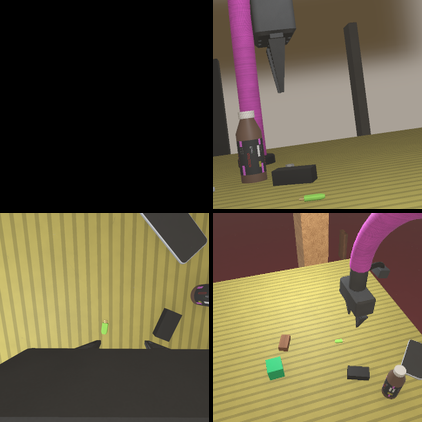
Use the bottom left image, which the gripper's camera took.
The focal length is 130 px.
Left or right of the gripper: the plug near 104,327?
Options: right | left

left

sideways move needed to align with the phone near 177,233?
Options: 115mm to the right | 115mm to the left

115mm to the right

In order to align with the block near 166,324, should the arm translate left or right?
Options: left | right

right

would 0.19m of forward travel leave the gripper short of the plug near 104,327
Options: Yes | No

No

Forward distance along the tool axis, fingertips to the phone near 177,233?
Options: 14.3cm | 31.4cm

14.3cm

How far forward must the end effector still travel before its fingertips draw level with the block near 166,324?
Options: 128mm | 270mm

128mm

